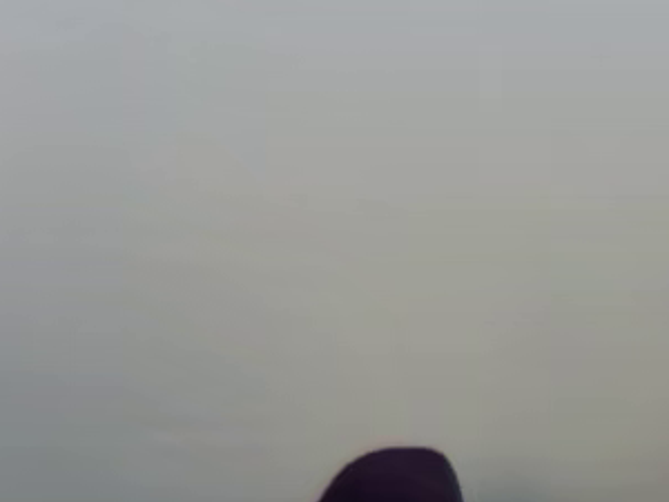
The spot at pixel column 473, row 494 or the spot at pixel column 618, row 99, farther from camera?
spot at pixel column 473, row 494
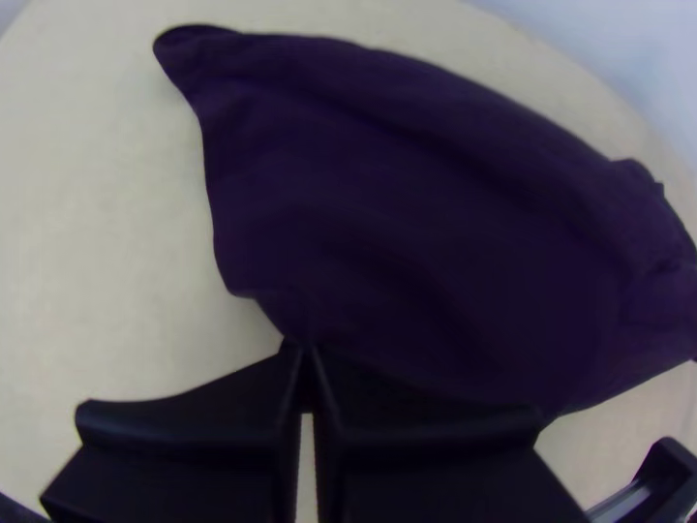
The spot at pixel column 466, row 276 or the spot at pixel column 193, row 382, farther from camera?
spot at pixel column 466, row 276
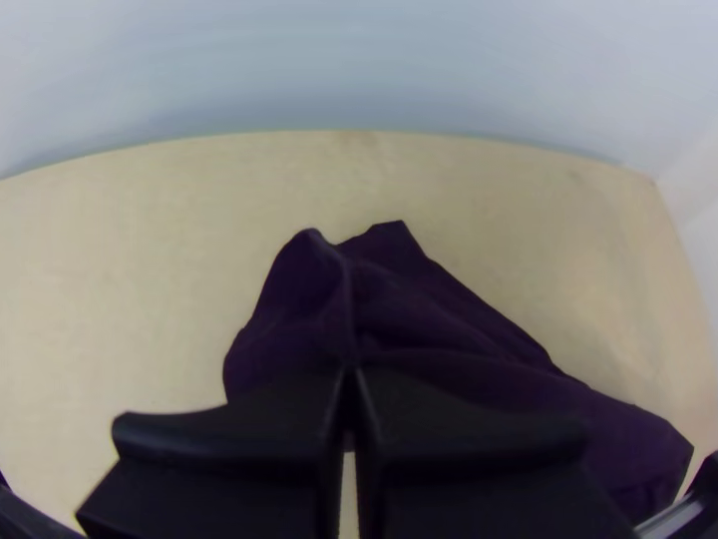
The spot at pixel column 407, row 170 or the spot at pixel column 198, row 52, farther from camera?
spot at pixel column 407, row 170
